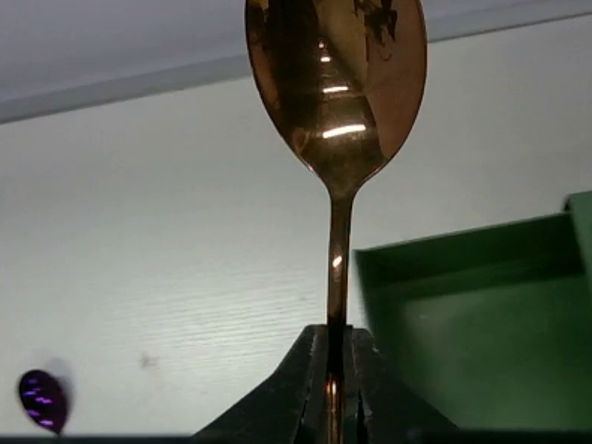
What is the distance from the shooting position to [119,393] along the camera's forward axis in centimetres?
49.0

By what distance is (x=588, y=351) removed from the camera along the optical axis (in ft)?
0.869

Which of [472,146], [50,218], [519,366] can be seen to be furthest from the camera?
[50,218]

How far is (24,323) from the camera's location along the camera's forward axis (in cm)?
54.0

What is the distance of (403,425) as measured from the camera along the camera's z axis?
0.081 m

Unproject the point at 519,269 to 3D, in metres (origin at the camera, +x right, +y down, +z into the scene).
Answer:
(0.112, 0.024, 0.287)

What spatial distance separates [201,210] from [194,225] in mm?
15

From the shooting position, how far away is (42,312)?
538mm

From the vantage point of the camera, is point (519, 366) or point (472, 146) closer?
point (519, 366)

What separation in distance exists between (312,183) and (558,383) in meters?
0.285

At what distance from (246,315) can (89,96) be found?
295mm

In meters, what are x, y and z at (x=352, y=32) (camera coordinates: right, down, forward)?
(0.012, -0.041, 0.129)

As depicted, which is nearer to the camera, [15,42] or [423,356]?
[423,356]

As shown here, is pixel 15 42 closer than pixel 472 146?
No

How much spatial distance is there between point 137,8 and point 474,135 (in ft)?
1.017

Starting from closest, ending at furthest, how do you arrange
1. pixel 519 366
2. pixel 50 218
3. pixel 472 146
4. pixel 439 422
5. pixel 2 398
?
1. pixel 439 422
2. pixel 519 366
3. pixel 472 146
4. pixel 2 398
5. pixel 50 218

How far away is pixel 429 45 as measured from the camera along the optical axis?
51.8 centimetres

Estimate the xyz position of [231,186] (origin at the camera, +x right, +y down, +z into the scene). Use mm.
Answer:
(-56, -30, 527)

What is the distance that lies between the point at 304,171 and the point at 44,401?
286 mm

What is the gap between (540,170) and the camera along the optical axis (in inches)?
17.79

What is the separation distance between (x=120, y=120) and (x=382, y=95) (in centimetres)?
49.7

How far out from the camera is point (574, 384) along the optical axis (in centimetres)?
26.2

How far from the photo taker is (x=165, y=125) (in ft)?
1.869
